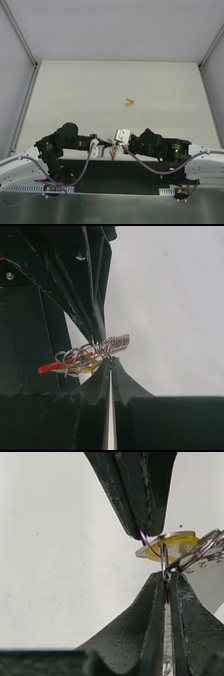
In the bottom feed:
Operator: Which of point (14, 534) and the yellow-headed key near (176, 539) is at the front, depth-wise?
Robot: the yellow-headed key near (176, 539)
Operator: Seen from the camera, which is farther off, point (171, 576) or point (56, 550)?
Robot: point (56, 550)
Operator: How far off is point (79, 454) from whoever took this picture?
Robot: 477 mm
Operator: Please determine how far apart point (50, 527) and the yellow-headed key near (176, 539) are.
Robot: 323 mm
